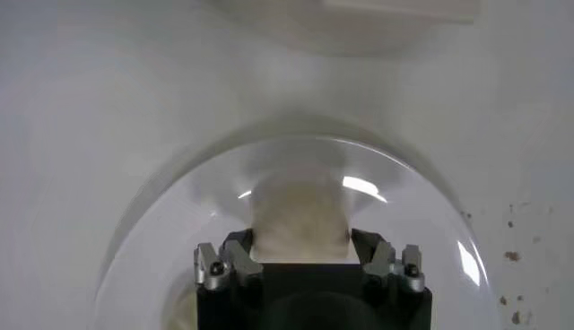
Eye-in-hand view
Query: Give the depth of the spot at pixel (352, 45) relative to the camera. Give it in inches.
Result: 10 inches.
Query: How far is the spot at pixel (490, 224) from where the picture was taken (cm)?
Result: 27 centimetres.
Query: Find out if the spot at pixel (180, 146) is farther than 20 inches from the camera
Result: No.
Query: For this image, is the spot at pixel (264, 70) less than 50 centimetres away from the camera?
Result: Yes.
